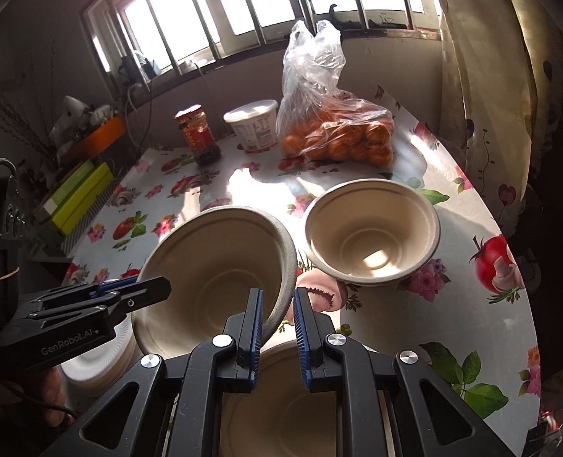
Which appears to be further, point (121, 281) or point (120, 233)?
point (120, 233)

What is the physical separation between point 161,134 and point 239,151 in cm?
38.9

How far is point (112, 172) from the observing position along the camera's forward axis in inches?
25.85

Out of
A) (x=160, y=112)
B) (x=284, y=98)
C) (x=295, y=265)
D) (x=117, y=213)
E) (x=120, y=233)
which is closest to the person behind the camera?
(x=295, y=265)

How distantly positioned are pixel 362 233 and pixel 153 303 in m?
0.218

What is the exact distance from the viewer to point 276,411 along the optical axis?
145 millimetres

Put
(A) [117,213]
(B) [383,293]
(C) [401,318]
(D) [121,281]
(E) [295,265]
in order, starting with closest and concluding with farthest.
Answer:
1. (E) [295,265]
2. (D) [121,281]
3. (C) [401,318]
4. (B) [383,293]
5. (A) [117,213]

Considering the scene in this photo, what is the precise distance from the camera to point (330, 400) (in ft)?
0.482

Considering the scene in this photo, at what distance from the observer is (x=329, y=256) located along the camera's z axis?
230 millimetres

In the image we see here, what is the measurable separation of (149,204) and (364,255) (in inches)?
17.77

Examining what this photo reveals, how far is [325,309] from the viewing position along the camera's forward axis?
0.687ft

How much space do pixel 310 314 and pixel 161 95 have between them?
0.803m

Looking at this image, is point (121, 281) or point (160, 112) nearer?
point (121, 281)

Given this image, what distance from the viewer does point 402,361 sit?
0.061m

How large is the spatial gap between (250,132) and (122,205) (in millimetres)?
381

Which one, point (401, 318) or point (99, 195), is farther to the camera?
point (99, 195)

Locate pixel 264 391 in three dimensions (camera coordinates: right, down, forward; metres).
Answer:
(-0.012, 0.122, 0.145)

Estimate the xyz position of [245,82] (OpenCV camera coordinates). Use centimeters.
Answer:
(-9.9, -41.7, 57.4)

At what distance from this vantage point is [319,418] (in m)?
0.138

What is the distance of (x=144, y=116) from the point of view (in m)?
0.650

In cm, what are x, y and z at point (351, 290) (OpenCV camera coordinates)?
(6.8, 6.0, 21.6)

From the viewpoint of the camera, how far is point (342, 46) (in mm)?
460

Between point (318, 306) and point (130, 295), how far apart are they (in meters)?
0.164
